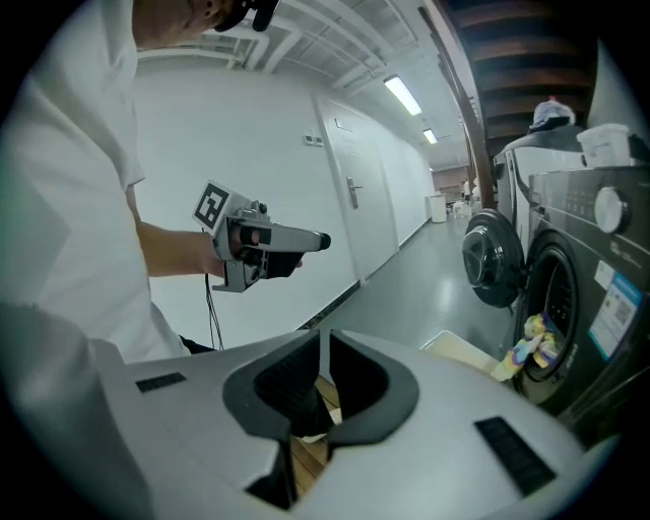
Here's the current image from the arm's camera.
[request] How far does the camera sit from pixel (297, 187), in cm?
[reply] The camera is 108.7 cm from pixel (297, 187).
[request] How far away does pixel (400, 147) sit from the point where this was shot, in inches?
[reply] It's roughly 102.5 in from the lens.
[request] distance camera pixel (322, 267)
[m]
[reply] Roughly 1.272 m.
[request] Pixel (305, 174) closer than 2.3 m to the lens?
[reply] yes
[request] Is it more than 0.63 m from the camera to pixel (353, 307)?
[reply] yes
